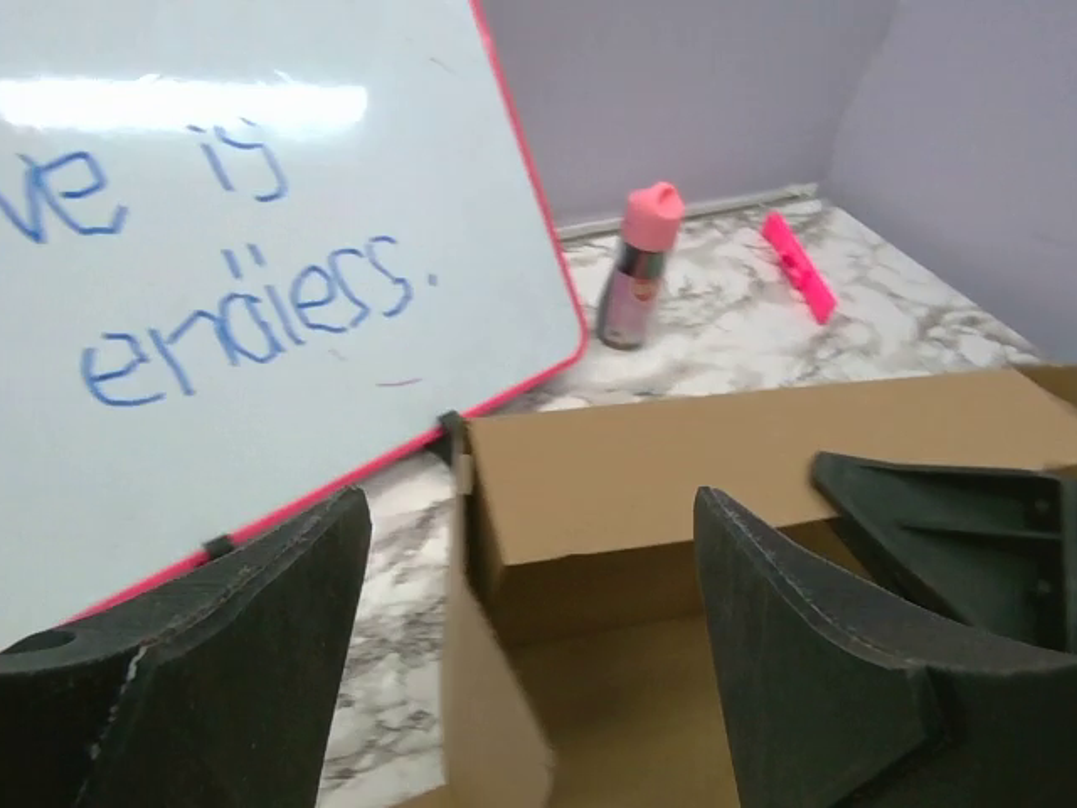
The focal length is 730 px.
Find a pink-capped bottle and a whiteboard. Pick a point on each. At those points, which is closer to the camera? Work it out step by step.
Pink-capped bottle: at (653, 202), depth ≈ 50.7 cm
Whiteboard: at (202, 260), depth ≈ 37.2 cm
Compare the depths: 37.2 < 50.7
Answer: whiteboard
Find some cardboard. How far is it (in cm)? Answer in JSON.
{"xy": [584, 728], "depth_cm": 36.7}
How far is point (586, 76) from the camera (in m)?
0.617
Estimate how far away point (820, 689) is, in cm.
7.9
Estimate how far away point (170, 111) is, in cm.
36.3
